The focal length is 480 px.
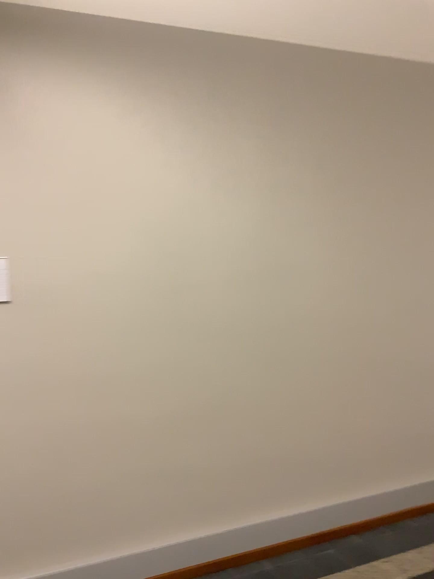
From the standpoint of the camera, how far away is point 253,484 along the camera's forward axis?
2.77 meters

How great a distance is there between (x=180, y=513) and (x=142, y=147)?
6.56 feet

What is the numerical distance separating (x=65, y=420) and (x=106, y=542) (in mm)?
673

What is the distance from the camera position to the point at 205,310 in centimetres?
270

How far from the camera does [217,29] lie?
278 centimetres

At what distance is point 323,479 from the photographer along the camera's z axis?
294 cm

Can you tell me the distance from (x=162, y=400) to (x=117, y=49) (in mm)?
1896

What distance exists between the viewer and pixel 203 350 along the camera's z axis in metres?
2.69

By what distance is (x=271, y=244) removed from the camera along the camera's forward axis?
2.86 metres

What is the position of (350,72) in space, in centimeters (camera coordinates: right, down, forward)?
(87, -137, 312)

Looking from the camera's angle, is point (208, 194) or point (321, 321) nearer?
point (208, 194)

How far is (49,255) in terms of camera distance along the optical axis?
240 centimetres

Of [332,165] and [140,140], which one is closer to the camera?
[140,140]

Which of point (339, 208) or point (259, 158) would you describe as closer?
point (259, 158)

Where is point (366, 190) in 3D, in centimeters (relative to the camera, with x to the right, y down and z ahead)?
(98, -61, 313)

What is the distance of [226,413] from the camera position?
2723mm

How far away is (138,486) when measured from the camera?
2535 millimetres

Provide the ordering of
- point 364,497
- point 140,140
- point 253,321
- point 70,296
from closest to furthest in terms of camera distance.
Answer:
point 70,296 → point 140,140 → point 253,321 → point 364,497

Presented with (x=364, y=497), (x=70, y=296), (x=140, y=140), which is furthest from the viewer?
(x=364, y=497)

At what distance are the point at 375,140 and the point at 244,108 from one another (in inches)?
37.6

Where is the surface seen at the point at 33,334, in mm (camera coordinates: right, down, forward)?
(-894, 253, 2359)

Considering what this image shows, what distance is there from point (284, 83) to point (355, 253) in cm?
114

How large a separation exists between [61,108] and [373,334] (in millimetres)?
2288
